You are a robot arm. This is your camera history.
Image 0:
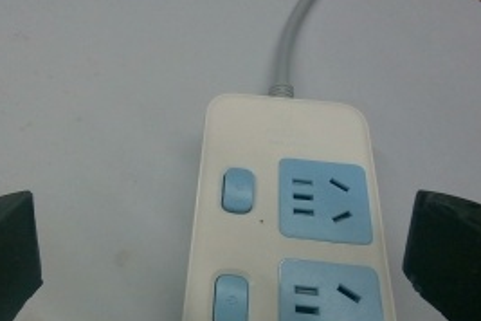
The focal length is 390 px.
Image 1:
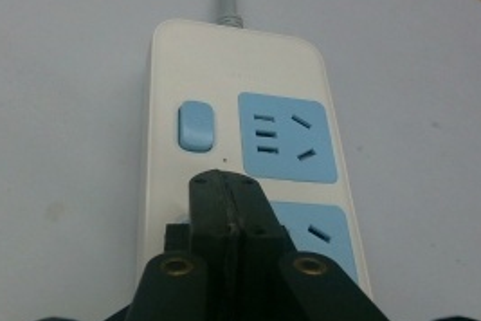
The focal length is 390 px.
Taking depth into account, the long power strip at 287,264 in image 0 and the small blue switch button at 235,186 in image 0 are 3.4cm apart.
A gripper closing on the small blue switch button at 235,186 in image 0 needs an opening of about 1.2cm.
